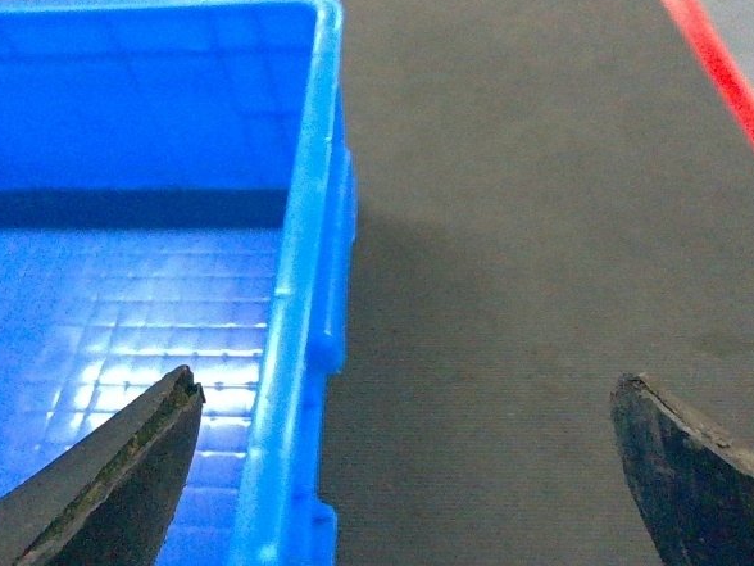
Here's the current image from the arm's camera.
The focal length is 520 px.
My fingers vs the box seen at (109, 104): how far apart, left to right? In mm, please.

188mm to the left, roughly.

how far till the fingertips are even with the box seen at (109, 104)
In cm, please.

Around 28.3cm forward.

